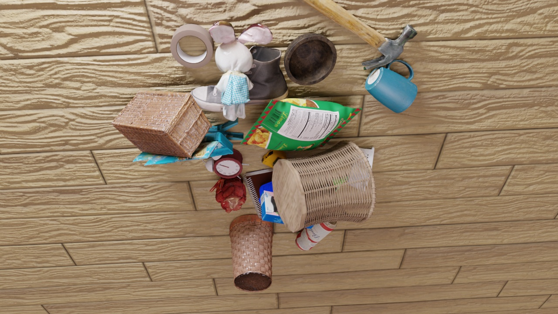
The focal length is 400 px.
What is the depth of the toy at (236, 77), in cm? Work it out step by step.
Edge pixels: (229, 23), (229, 120)
True size: about 20.4 cm
Apparent size = 120 - 23 = 97 px
Depth = focal length * true size / apparent size = 400 * 20.4 / 97 = 84.1 cm
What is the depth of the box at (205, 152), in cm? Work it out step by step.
Edge pixels: (133, 160), (232, 144)
True size: about 25.9 cm
Apparent size = sqrt((232 - 133)^2 + (160 - 144)^2) = 100 px
Depth = focal length * true size / apparent size = 400 * 25.9 / 100 = 103.6 cm
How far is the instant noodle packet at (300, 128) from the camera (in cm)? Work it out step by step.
Edge pixels: (241, 142), (360, 109)
True size: about 31.0 cm
Apparent size = sqrt((360 - 241)^2 + (142 - 109)^2) = 123 px
Depth = focal length * true size / apparent size = 400 * 31.0 / 123 = 100.8 cm
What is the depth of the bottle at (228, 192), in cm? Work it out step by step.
Edge pixels: (221, 177), (241, 207)
True size: about 10.7 cm
Apparent size = sqrt((241 - 221)^2 + (207 - 177)^2) = 36 px
Depth = focal length * true size / apparent size = 400 * 10.7 / 36 = 118.9 cm
